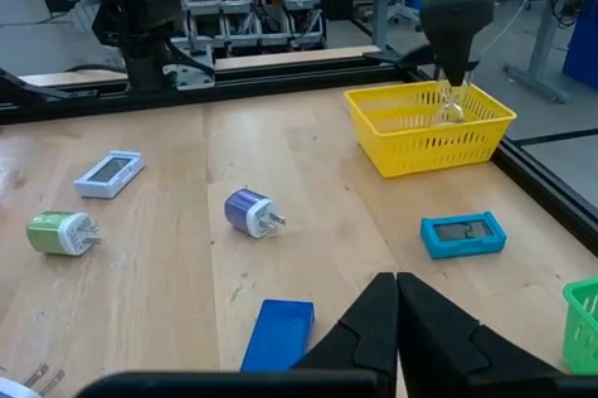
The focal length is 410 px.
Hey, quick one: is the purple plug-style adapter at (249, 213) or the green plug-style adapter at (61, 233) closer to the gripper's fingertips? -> the purple plug-style adapter
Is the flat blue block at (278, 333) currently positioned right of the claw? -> no
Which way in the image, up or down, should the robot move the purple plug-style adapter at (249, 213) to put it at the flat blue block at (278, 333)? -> down
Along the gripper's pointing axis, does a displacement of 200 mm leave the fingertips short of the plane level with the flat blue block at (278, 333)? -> no
